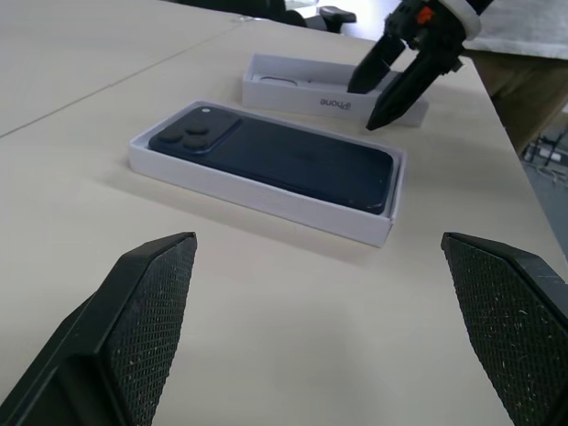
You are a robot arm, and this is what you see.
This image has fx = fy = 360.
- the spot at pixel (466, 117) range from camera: 396 millimetres.
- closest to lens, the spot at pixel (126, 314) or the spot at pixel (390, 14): The spot at pixel (126, 314).
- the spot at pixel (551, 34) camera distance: 758 millimetres.
